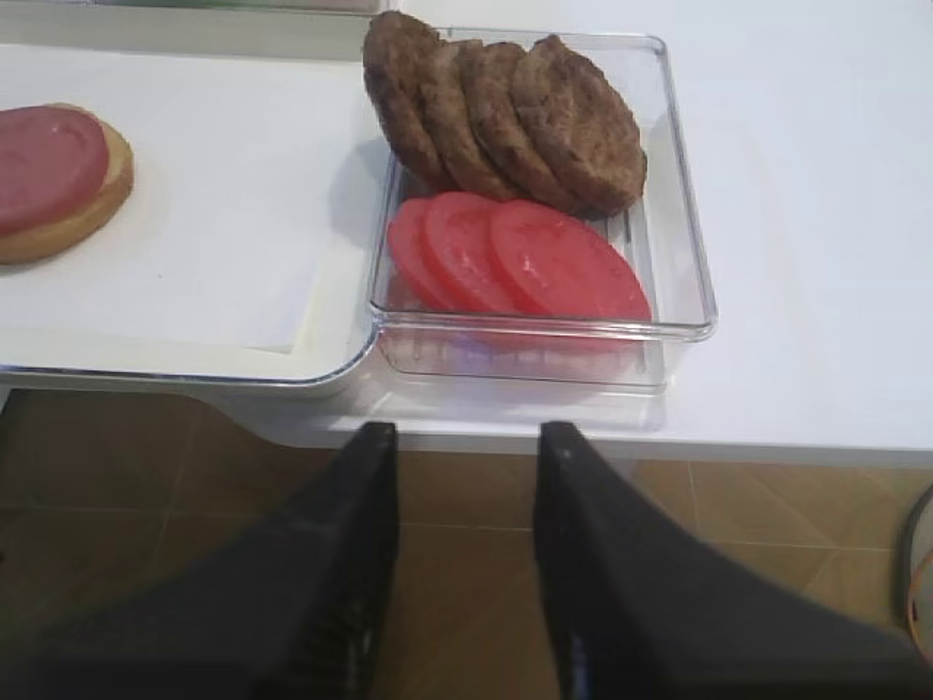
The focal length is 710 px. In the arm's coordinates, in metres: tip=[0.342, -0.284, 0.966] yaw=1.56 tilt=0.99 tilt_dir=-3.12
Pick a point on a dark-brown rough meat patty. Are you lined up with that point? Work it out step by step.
Dark-brown rough meat patty: at (580, 127)
Spot straight below the gripper: (480, 655)
Offset right in the picture ≈ 0.050 m
Offset up in the picture ≈ 0.227 m
Picture right, in the arm's axes = (cos(yaw), sin(yaw)) = (cos(1.56), sin(1.56)) = (0.011, 1.000)
Picture up, in the arm's axes = (-sin(yaw), cos(yaw)) = (-1.000, 0.011)
Move = offset right × picture right + offset up × picture up = 0.050 × (0.011, 1.000) + 0.227 × (-1.000, 0.011) = (-0.226, 0.052) m
New position = tip + move = (0.342, -0.284) + (-0.226, 0.052) = (0.116, -0.232) m
Distance to move = √((-0.226)² + 0.052²) = 0.232 m
Lined up (within 0.02 m)? 0.232 ≥ 0.02, so no
